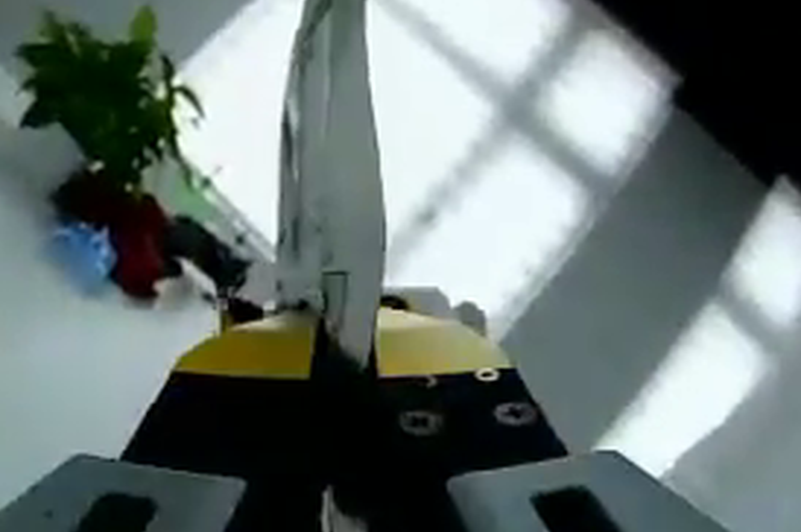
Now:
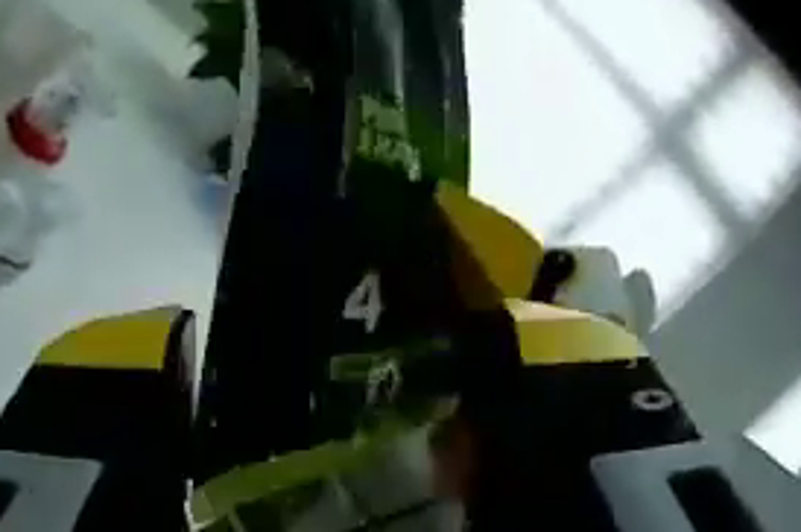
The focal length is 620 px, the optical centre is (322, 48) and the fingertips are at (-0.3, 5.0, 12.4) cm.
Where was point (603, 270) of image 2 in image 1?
[424, 310]
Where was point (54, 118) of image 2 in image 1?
out of view
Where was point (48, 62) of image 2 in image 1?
out of view
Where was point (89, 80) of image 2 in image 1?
out of view
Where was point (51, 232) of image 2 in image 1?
out of view
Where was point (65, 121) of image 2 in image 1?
out of view
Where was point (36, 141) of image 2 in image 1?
out of view
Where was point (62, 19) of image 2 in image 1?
out of view
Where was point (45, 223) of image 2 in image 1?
out of view
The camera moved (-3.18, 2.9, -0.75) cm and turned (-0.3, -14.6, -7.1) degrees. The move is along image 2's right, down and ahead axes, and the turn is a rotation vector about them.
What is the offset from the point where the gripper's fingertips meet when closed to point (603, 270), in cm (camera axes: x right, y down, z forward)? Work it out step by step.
Match in image 1: (424, 310)
Lens distortion: large, but it has little effect on this depth
Corrected for the turn = (424, 310) rotated by (0.3, 14.6, 7.1) degrees = (560, 346)
Shift in y = 346 − 270 = 76 px
Pixels from centre = 346 − 48 = 298 px
Depth = (focal length × move down − pixels from centre × move ahead) ÷ shift = (620 × 2.9 − 298 × (-0.75)) ÷ 76 = (1798 − (-223.5)) ÷ 76 = 2021.5 ÷ 76 = 26.6 cm
Right of the camera ≈ 13.7 cm
Down from the camera ≈ 10.8 cm
Offset = (right, down, depth) − fingertips = (13.7, 10.8, 26.6) − (-0.3, 5.0, 12.4) = (14.0, 5.8, 14.2) cm
Between the fingers? no
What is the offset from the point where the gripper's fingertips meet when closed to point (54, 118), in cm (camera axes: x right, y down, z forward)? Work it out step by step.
Match in image 1: out of view, so can't triangulate
Depth by eye ≈ 29.7 cm
Right of the camera ≈ -13.9 cm
Down from the camera ≈ 3.6 cm
Offset = (right, down, depth) − fingertips = (-13.9, 3.6, 29.7) − (-0.3, 5.0, 12.4) = (-13.6, -1.4, 17.3) cm
Between the fingers? no
